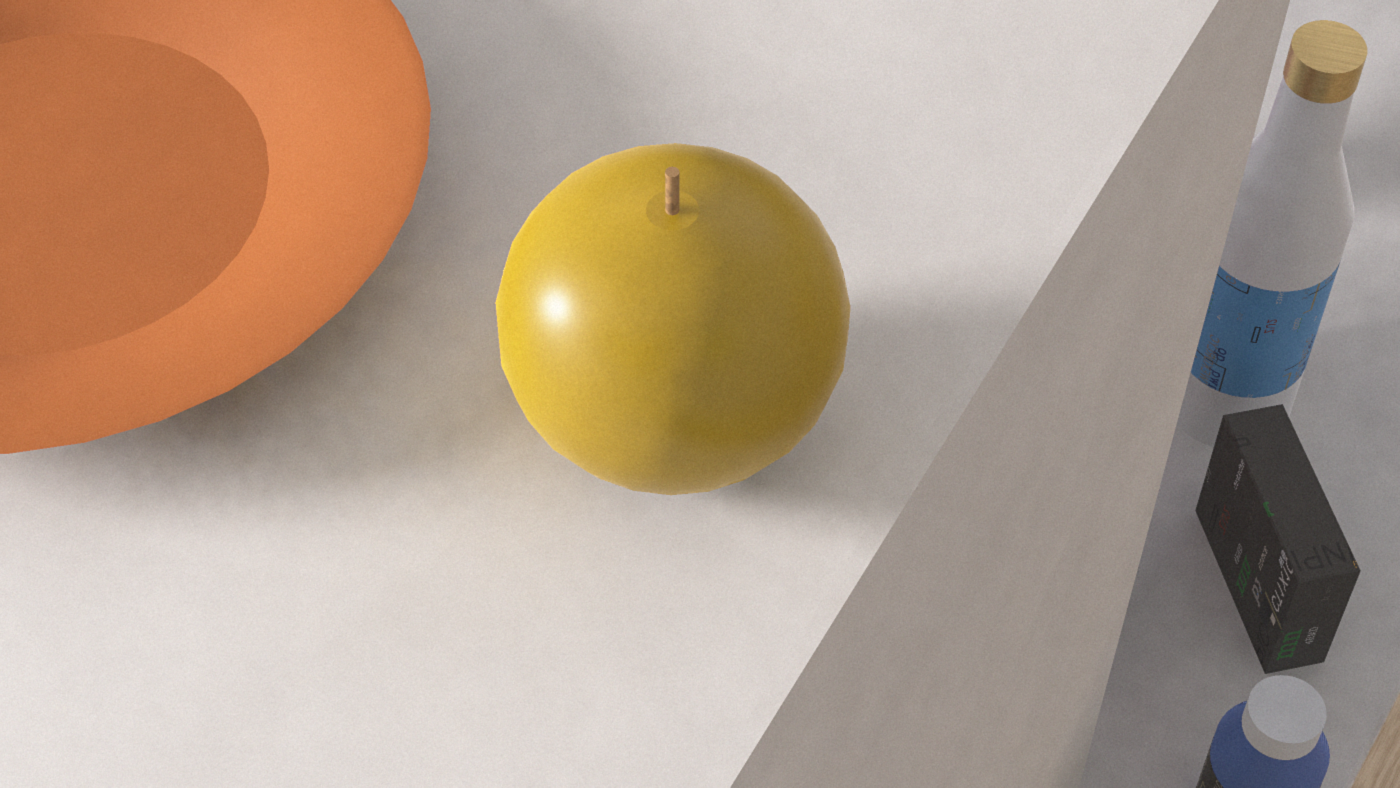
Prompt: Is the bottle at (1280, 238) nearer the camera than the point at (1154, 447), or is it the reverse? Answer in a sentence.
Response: Between the bottle at (1280, 238) and the point at (1154, 447), the one more in the foreground is the point at (1154, 447).

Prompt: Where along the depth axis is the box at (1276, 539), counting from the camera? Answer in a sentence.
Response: In this image, the depth of the box at (1276, 539) is roughly 1016 millimetres.

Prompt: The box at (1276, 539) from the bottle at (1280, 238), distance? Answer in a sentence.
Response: The box at (1276, 539) and the bottle at (1280, 238) are 126 millimetres apart.

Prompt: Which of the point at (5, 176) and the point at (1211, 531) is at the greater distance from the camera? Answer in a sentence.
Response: For the point at (5, 176) versus the point at (1211, 531), the deeper object is the point at (1211, 531).

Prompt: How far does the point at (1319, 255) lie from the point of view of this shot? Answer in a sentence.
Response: The distance between the lens and the point at (1319, 255) is 1026 millimetres.

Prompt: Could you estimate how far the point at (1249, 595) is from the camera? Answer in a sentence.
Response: The range from the camera to the point at (1249, 595) is 1060 millimetres.

